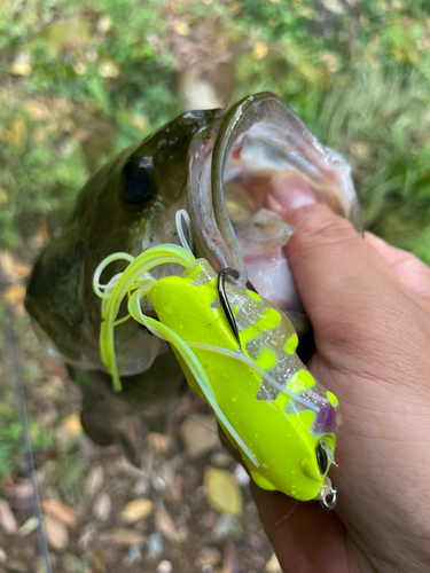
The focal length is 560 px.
Find the distance between the spot at (395, 477) and the camera. (in cm)
Its depth is about 14.8 cm.
Can you tell if the spot at (180, 335) is closer to the camera than the spot at (60, 299)?
yes
Say the depth of the chartreuse fishing lure near (232, 366). (in cm)
It's about 13.3 cm away.
How far is the spot at (226, 244) from where the picture was taken in cm?
About 14.3 cm.
Work out how far the chartreuse fishing lure near (232, 366) is from the spot at (180, 335). (in cm)
That's roughly 1.5 cm.
How far does the spot at (395, 477) sit from the spot at (60, 299) in cm?
They're about 12.4 cm apart.
